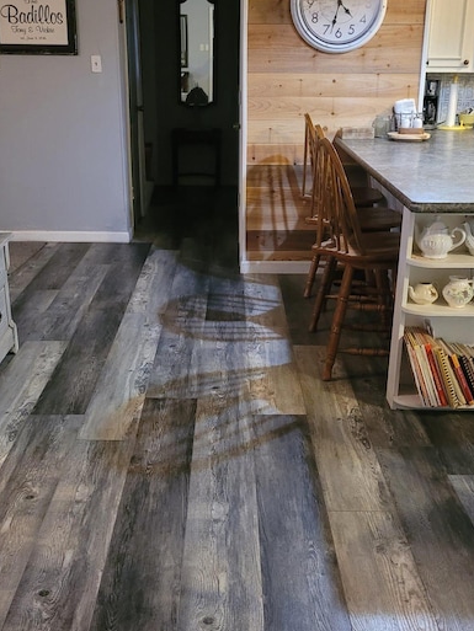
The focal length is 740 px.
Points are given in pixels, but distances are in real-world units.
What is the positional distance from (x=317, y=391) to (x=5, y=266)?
1.52m

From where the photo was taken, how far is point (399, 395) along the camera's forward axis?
9.91 feet

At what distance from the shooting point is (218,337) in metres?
3.73

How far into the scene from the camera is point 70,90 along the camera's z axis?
5.23 m

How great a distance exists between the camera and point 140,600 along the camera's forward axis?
6.39 ft

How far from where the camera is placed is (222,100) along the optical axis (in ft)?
25.8

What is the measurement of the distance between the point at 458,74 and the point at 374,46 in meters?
0.86

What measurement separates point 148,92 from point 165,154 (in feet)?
2.17

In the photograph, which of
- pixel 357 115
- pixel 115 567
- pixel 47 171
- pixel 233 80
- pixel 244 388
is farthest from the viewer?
pixel 233 80

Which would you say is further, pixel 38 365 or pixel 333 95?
pixel 333 95

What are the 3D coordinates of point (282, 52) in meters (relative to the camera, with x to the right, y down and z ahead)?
(0.28, -1.60, 4.48)

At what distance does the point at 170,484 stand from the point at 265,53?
9.76ft

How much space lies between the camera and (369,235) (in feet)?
11.1

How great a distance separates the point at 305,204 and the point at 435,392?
2177mm

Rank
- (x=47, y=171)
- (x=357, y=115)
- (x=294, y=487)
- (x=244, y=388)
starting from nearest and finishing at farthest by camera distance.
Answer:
(x=294, y=487) → (x=244, y=388) → (x=357, y=115) → (x=47, y=171)

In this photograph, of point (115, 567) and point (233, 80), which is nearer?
point (115, 567)

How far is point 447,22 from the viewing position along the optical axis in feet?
15.3

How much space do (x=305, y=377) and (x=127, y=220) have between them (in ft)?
8.89

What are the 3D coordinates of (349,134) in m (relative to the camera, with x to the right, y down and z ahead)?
(0.70, -1.13, 4.60)

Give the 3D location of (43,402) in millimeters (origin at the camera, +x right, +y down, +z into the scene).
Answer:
(-794, 359, 3025)

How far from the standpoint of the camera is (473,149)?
3942mm

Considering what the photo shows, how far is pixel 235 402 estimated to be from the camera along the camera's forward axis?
9.98ft

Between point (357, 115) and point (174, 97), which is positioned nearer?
point (357, 115)
